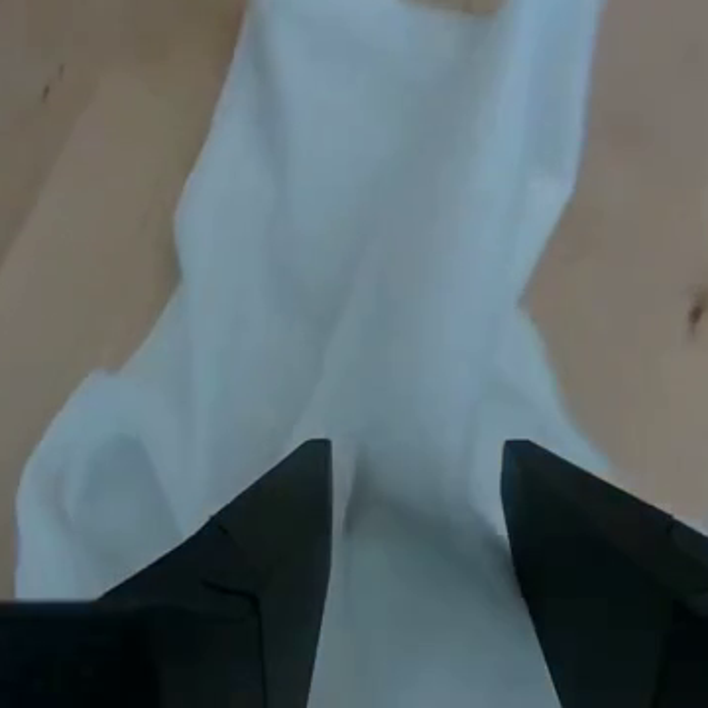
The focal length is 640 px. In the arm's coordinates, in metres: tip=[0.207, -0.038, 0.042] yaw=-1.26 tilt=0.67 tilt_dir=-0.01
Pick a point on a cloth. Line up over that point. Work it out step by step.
Cloth: at (376, 295)
Where the gripper would land: (382, 484)
Gap right in the image ≈ 0.000 m
Gap up in the image ≈ 0.043 m
Image right, in the arm's axes = (cos(yaw), sin(yaw)) = (cos(-1.26), sin(-1.26)) = (0.306, -0.952)
Image up, in the arm's axes = (-sin(yaw), cos(yaw)) = (0.952, 0.306)
Move = gap right · image right + gap up · image up = 0.000 · (0.306, -0.952) + 0.043 · (0.952, 0.306) = (0.041, 0.013) m
New position = tip + move = (0.207, -0.038) + (0.041, 0.013) = (0.248, -0.025) m
Distance to move = √(0.041² + 0.013²) = 0.043 m
Lined up already (within 0.02 m)? 0.043 ≥ 0.02, so no
